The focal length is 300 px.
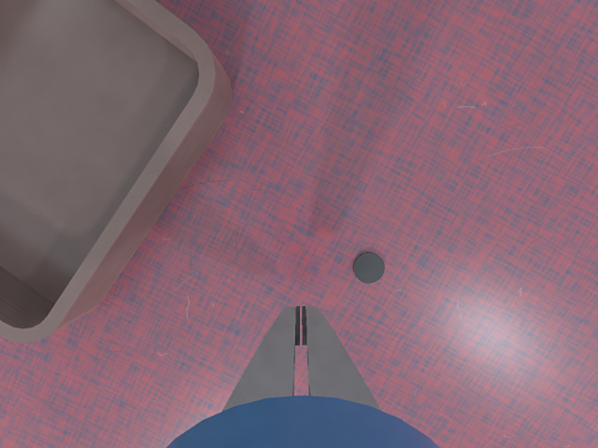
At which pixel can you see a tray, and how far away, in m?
(92,146), 0.180 m

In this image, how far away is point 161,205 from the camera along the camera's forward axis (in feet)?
0.584

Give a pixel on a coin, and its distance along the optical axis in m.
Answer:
(368,267), 0.185 m

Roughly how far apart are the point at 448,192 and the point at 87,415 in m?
0.275

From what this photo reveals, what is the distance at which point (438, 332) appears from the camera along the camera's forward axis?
191mm

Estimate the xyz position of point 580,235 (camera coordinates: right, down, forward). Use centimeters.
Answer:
(16.9, 0.7, 18.2)

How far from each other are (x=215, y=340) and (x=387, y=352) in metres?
0.110

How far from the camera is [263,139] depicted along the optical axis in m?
0.180

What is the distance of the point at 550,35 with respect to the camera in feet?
0.556

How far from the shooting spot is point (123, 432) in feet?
0.672

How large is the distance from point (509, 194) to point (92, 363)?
0.283m

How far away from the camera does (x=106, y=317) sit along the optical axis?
19.5cm

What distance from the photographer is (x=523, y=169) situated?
0.585ft

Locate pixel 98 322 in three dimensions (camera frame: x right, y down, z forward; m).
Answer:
(-0.129, 0.064, 0.196)

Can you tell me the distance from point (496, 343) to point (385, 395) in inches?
3.04

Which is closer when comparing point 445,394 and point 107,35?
point 107,35

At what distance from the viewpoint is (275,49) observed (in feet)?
0.570

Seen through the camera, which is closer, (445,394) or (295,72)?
(295,72)
